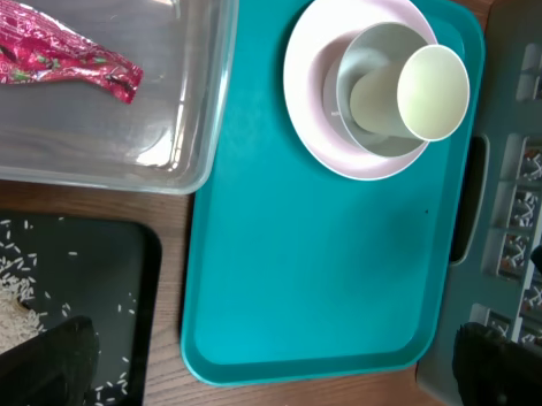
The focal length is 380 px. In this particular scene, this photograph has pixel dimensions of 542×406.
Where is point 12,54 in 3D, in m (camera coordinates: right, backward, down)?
(-0.172, -0.250, -0.099)

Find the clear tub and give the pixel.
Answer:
(184, 146)

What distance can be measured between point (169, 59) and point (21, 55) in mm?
107

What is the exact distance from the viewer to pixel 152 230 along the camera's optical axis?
32.6cm

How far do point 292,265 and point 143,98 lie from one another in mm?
209

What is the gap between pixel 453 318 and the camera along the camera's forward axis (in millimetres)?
425

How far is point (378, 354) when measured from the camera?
43.2 centimetres

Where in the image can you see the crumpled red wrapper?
[45, 60]

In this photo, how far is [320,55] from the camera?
35.6cm

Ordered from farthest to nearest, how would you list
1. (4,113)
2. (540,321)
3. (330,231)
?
(540,321) → (330,231) → (4,113)

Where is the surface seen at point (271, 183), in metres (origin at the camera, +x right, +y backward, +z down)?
(0.000, -0.360, -0.019)

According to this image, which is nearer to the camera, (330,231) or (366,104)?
(366,104)

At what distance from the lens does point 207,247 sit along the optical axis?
34.5 cm

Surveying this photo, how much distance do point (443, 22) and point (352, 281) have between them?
30.3 cm

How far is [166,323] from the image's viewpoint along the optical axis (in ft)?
1.124

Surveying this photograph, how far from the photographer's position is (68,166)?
0.300 metres

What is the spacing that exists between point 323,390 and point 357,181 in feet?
0.774

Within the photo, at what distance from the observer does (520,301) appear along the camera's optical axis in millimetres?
363

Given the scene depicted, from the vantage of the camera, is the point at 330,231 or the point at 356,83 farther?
the point at 330,231
